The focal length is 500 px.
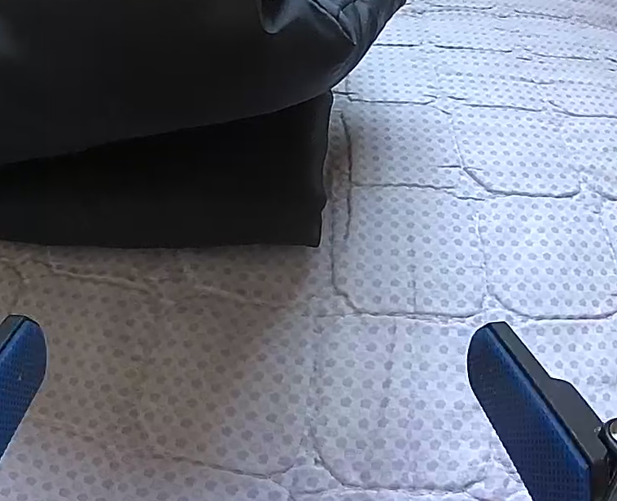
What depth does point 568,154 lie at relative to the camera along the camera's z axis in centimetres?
27.7

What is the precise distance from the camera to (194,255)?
23.6 cm

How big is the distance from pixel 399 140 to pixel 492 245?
0.08m

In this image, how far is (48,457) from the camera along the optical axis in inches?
6.88

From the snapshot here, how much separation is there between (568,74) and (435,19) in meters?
0.12

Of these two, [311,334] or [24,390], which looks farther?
[311,334]

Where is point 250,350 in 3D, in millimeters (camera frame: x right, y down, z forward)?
(-24, 43, 210)

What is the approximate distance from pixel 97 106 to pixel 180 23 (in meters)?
0.04

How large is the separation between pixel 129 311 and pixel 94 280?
0.03 meters

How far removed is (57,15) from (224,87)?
0.07 metres

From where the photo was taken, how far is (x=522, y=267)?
234 mm

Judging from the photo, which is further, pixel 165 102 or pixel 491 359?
pixel 165 102

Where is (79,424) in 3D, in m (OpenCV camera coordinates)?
(-0.093, 0.076, 0.186)

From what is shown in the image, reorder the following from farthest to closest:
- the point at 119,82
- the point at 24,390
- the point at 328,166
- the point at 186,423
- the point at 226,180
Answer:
the point at 328,166 → the point at 226,180 → the point at 186,423 → the point at 119,82 → the point at 24,390

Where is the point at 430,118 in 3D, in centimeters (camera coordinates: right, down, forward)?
(7.5, -7.9, 29.3)

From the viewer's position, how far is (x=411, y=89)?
309 millimetres

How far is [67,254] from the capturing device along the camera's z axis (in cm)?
23.3

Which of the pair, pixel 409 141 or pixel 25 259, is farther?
pixel 409 141

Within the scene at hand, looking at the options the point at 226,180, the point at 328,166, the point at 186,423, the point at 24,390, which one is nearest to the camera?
the point at 24,390

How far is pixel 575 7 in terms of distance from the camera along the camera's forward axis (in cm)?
38.8

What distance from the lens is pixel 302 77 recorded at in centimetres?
16.1

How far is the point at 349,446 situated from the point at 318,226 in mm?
101

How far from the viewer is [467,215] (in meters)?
0.25
